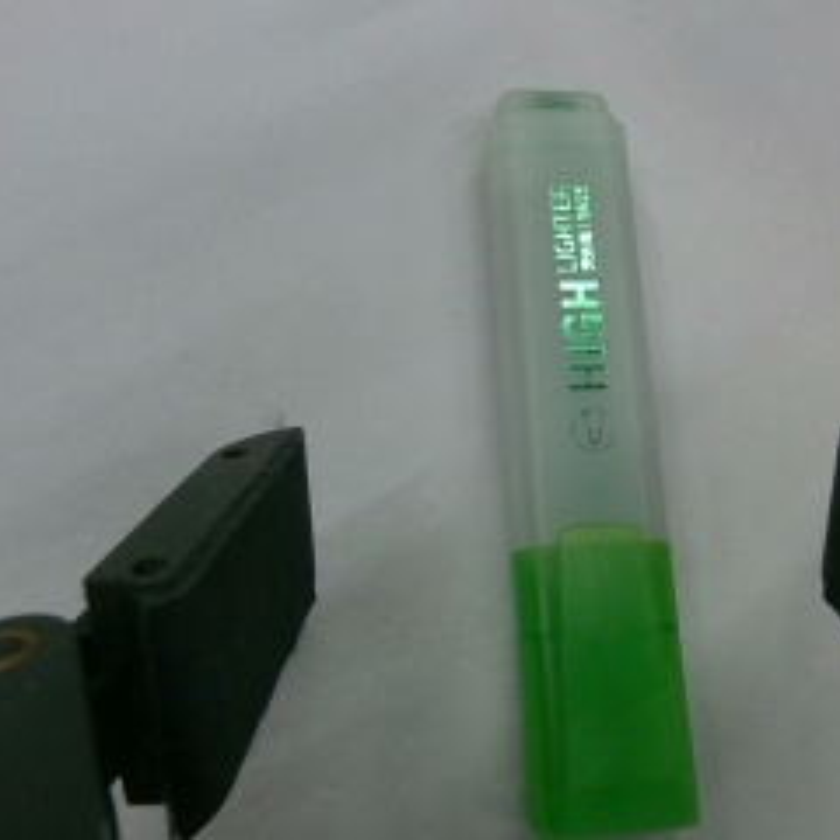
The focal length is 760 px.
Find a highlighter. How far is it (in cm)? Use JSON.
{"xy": [582, 460], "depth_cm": 11.8}
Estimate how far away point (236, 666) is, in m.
0.07
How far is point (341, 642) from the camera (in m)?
0.12
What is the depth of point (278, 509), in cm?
8.4
